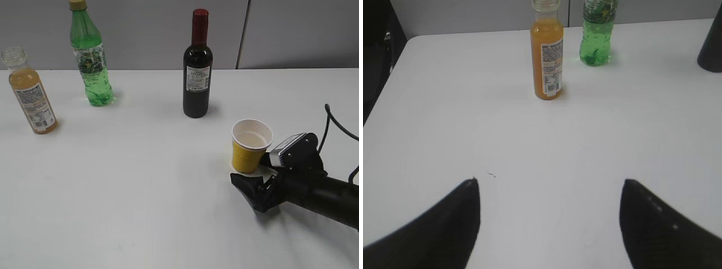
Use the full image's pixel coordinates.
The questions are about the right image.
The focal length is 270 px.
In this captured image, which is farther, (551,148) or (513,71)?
(513,71)

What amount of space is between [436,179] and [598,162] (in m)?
0.237

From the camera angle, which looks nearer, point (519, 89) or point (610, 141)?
point (610, 141)

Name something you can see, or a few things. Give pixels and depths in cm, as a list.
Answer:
- NFC orange juice (547, 56): 43.3 cm

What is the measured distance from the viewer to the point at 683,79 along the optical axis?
1.764 feet

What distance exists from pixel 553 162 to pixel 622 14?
0.448 metres

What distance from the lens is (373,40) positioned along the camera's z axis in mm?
731

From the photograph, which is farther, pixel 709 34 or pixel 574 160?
pixel 709 34

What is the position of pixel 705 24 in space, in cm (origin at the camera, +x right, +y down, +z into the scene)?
(39.4, -25.0, 68.1)

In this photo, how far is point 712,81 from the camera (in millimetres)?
531

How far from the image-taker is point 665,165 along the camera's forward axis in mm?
403

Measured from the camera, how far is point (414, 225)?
0.082 meters

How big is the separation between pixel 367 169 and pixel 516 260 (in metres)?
0.257

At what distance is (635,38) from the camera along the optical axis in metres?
0.648

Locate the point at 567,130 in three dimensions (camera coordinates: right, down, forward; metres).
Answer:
(0.038, 0.006, 0.457)

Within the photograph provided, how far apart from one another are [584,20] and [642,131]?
0.780 feet

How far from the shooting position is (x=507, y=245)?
333 millimetres

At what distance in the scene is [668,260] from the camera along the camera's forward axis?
0.252 feet
